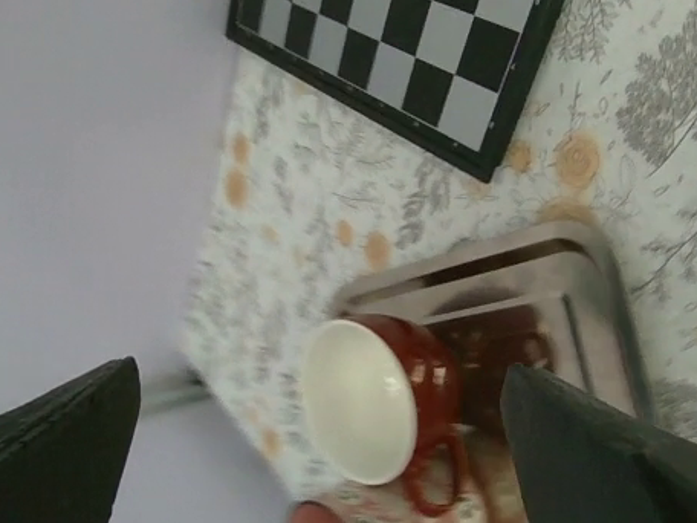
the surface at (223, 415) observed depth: 78.1 centimetres
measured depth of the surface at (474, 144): 41.2 centimetres
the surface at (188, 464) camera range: 70.6 centimetres
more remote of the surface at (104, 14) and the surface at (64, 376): The surface at (64, 376)
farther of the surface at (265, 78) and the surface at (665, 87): The surface at (265, 78)
